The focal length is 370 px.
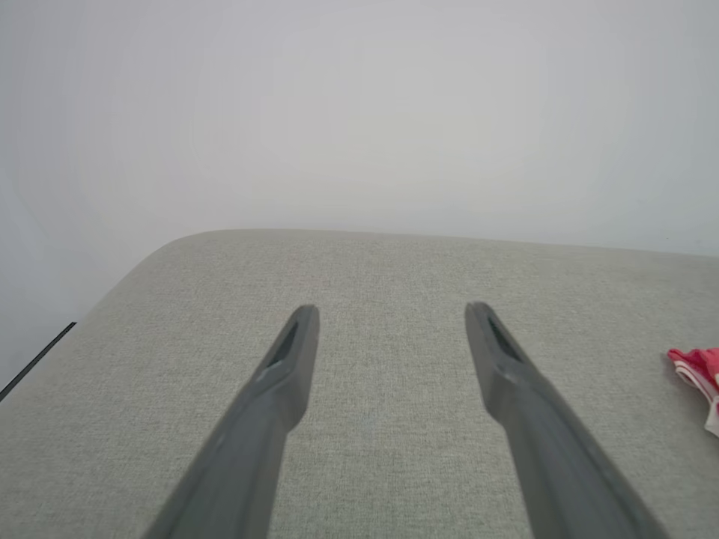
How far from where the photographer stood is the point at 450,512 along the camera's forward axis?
19.4cm

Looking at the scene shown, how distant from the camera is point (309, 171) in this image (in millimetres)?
611

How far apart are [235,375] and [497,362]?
0.784ft

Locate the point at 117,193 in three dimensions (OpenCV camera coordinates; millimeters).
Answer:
(-416, -132, 660)

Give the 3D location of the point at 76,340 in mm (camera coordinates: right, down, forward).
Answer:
(-242, 61, 332)

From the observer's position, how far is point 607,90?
51.8 cm

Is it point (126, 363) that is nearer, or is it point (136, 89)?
point (126, 363)

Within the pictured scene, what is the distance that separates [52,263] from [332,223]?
0.561m

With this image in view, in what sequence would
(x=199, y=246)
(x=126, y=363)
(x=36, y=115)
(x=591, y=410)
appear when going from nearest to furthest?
(x=591, y=410) → (x=126, y=363) → (x=199, y=246) → (x=36, y=115)

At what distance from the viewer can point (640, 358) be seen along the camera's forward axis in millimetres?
272

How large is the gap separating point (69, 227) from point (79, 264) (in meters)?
0.080

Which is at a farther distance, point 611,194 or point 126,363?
point 611,194

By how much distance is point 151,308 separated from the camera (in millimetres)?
361

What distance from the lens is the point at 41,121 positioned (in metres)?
0.596

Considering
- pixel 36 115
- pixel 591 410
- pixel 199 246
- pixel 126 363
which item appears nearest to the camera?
pixel 591 410

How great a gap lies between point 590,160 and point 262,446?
68.5cm

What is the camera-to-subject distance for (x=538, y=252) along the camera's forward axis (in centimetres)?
43.0

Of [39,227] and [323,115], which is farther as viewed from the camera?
[39,227]

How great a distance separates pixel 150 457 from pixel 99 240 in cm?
62.9

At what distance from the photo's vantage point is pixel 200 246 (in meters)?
0.470

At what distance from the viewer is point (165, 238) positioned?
0.697 m

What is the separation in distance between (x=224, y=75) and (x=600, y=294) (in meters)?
0.574

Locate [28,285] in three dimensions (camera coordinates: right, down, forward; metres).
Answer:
(-0.634, 0.031, 0.740)
